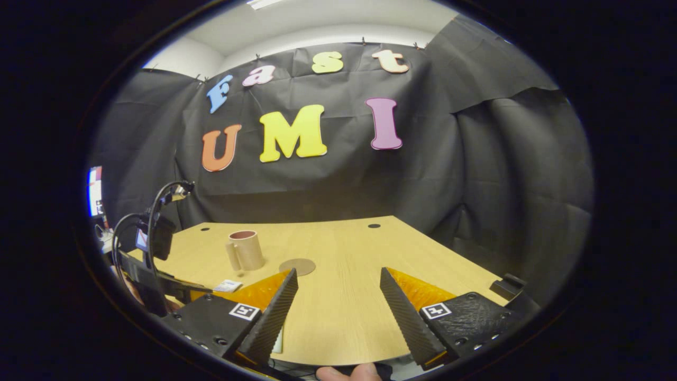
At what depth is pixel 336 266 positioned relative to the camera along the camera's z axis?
0.371 metres

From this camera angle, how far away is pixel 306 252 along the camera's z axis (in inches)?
18.11

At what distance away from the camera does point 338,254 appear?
43.4 cm

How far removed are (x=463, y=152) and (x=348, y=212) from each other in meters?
0.702

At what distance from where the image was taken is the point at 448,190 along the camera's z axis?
0.730 meters

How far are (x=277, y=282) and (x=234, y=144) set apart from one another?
0.971 metres

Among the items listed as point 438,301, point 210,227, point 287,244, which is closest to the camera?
point 438,301

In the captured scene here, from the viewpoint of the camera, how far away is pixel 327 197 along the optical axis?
0.809 metres

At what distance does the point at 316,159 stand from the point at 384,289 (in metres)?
0.741

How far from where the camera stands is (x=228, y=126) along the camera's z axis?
0.799m

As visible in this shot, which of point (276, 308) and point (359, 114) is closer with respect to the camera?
point (276, 308)

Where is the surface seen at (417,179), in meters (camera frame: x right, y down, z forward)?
(0.373, -0.087, 0.762)

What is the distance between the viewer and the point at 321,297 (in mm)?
254

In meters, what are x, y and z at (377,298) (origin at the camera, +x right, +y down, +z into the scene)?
(0.063, 0.202, 0.238)

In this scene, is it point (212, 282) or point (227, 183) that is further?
point (227, 183)

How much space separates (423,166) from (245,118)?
40.56 inches

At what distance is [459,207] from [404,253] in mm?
569

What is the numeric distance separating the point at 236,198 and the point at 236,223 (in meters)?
0.163

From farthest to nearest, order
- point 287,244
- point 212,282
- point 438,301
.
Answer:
point 287,244 → point 212,282 → point 438,301

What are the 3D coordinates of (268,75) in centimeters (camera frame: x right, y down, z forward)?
(-48.0, -90.5, 77.3)

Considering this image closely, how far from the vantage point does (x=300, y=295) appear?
257 millimetres

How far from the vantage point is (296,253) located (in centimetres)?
45.2
